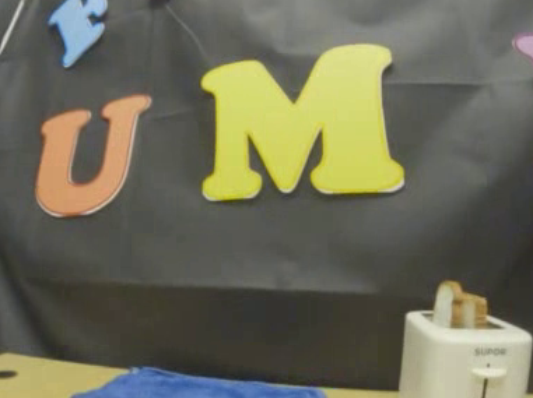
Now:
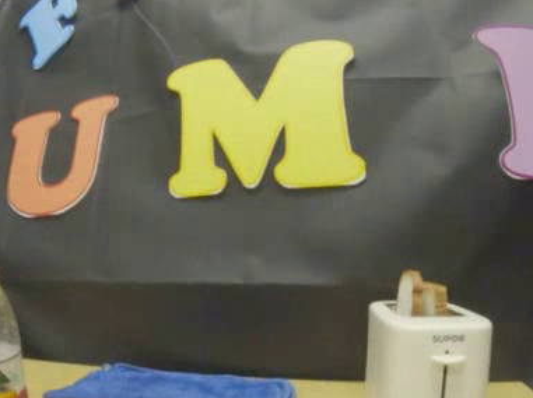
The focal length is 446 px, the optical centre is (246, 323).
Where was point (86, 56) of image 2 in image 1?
[117, 55]
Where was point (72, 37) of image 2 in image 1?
[102, 35]
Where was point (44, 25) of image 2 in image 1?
[73, 23]
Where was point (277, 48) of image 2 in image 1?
[314, 50]
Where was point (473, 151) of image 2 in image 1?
[513, 160]
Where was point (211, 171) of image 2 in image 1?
[246, 174]
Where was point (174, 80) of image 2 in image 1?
[208, 81]
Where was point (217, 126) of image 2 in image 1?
[252, 128]
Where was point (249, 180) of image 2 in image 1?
[285, 185]
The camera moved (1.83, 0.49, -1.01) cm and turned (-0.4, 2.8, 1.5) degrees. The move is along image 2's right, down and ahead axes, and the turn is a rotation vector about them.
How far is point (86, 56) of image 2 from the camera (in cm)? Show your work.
In image 1: (117, 55)
Lens distortion: too large to triangulate
Depth by eye ≈ 86.5 cm
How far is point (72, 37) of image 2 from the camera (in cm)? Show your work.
In image 1: (102, 35)
Lens distortion: too large to triangulate
Depth by eye ≈ 87.8 cm
